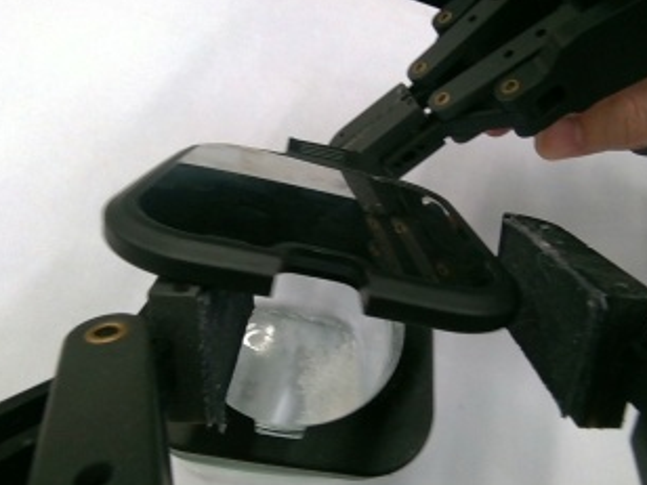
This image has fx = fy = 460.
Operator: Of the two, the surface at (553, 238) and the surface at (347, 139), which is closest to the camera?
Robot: the surface at (553, 238)
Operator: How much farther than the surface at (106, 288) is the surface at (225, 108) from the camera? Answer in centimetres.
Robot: 6.1 cm
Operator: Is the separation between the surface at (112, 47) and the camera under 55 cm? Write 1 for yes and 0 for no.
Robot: 1
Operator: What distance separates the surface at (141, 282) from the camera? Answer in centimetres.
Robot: 19.8 cm
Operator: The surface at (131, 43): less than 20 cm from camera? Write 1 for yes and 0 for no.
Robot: 0
